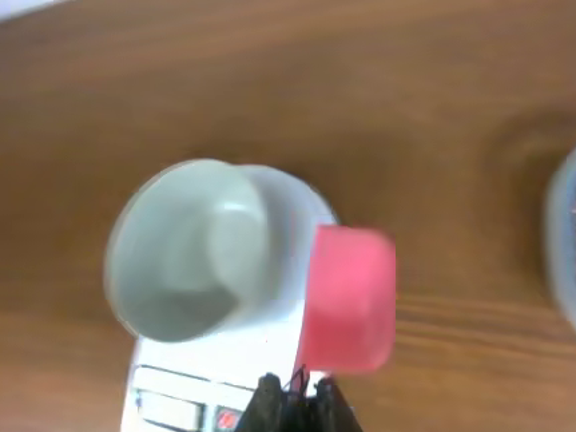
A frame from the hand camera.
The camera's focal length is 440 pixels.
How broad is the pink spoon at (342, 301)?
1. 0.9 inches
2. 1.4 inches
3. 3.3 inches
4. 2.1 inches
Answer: 1
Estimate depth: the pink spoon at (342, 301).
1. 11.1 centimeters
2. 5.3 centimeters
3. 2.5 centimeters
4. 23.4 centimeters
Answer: 1
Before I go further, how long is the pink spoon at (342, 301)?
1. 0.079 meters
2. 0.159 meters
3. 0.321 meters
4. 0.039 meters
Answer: 4
